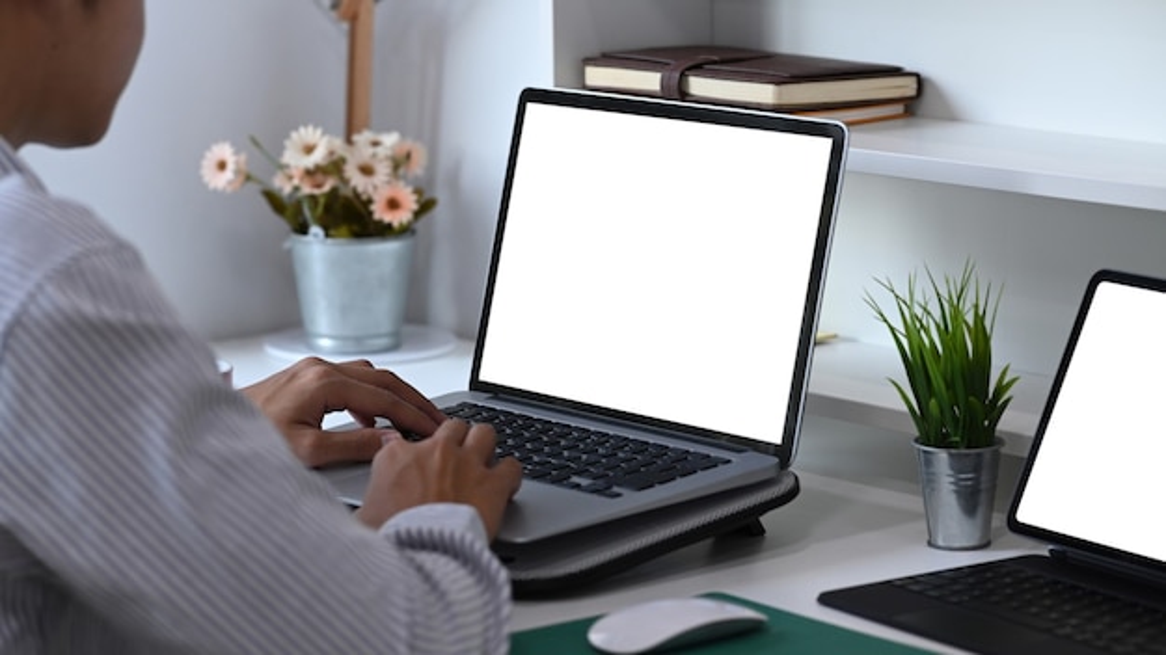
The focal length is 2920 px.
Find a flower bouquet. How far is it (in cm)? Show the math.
Pixel: (332, 181)
Opposite edges: (202, 168), (436, 200)
Apparent size = sqrt((436 - 202)^2 + (200 - 168)^2) = 236 px
Real size ≈ 22.7 cm
Depth = focal length * real size / apparent size = 2920 * 22.7 / 236 = 280.9 cm
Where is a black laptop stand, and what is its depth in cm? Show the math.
Pixel: (639, 538)
Opposite edges: (513, 575), (796, 490)
Apparent size = sqrt((796 - 513)^2 + (575 - 490)^2) = 295 px
Real size ≈ 21.3 cm
Depth = focal length * real size / apparent size = 2920 * 21.3 / 295 = 210.8 cm
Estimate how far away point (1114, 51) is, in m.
2.391
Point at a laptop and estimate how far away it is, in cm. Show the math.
Pixel: (649, 298)
Opposite edges: (537, 540), (731, 112)
Apparent size = sqrt((731 - 537)^2 + (540 - 112)^2) = 470 px
Real size ≈ 37.4 cm
Depth = focal length * real size / apparent size = 2920 * 37.4 / 470 = 232.4 cm
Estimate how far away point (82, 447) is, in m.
1.687
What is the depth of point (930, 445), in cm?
219.4
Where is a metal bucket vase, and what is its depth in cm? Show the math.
Pixel: (352, 291)
Opposite edges: (349, 239), (358, 352)
Apparent size = sqrt((358 - 349)^2 + (352 - 239)^2) = 113 px
Real size ≈ 11.0 cm
Depth = focal length * real size / apparent size = 2920 * 11.0 / 113 = 284.2 cm
